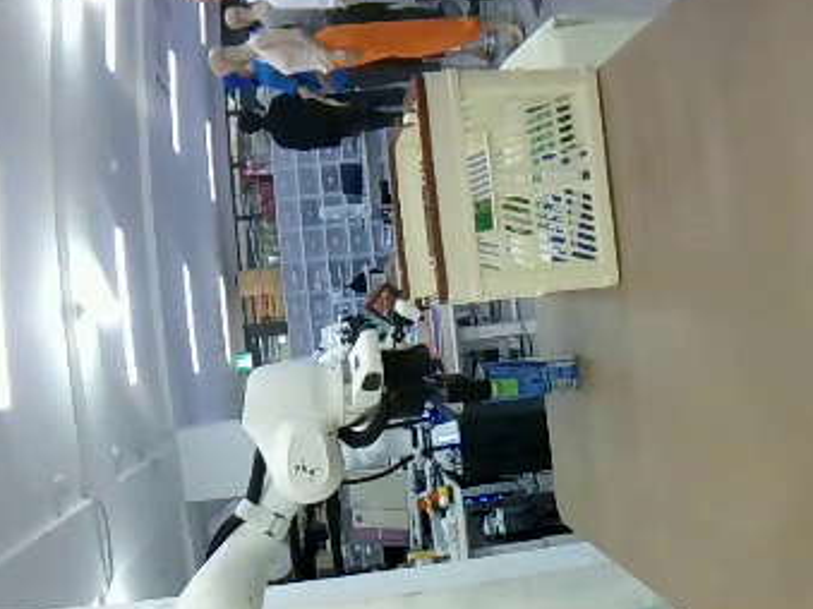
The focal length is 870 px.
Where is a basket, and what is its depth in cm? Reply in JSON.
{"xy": [514, 164], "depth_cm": 85.3}
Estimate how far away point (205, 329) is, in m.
5.834
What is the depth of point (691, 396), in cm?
75.6
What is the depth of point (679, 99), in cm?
68.5
